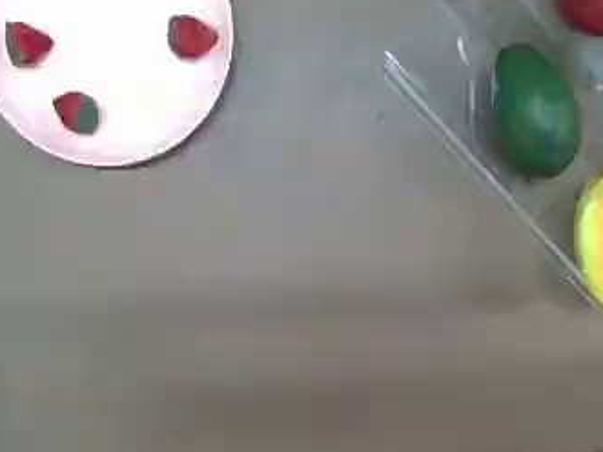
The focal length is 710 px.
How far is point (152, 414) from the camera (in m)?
0.618
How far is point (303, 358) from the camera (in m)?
0.610
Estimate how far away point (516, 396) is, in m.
0.622
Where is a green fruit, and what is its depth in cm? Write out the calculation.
Location: (534, 104)
Edge pixels: (536, 50), (536, 177)
Apparent size = 177 - 50 = 127 px
Actual size ≈ 8.9 cm
Distance from the camera = focal length · actual size / apparent size = 710 · 8.9 / 127 = 49.8 cm
